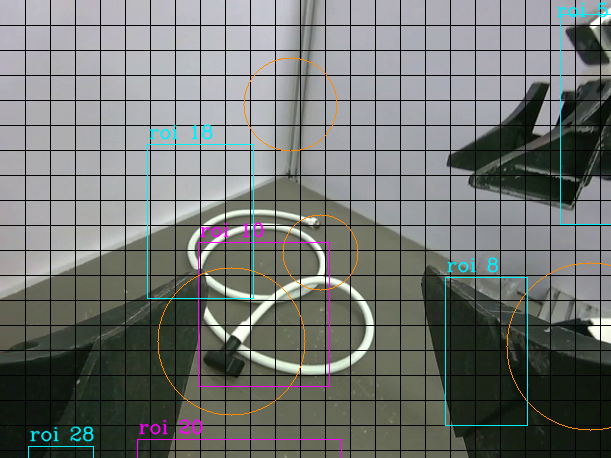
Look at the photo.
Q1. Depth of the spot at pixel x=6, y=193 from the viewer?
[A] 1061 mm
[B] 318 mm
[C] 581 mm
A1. [C] 581 mm

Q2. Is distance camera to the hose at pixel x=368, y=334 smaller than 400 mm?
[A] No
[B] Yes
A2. [A] No

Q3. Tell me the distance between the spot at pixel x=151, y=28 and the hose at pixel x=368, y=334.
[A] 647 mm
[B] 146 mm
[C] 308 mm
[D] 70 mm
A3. [A] 647 mm

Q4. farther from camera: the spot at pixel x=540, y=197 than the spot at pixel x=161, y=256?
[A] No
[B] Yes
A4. [A] No

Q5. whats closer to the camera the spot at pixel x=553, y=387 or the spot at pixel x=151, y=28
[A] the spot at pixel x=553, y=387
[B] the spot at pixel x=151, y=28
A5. [A] the spot at pixel x=553, y=387

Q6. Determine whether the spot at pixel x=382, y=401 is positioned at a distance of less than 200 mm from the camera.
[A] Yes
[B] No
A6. [B] No

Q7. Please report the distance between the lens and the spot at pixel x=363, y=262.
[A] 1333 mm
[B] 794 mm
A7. [B] 794 mm

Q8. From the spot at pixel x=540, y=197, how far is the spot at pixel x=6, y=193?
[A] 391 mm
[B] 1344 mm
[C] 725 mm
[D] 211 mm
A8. [C] 725 mm

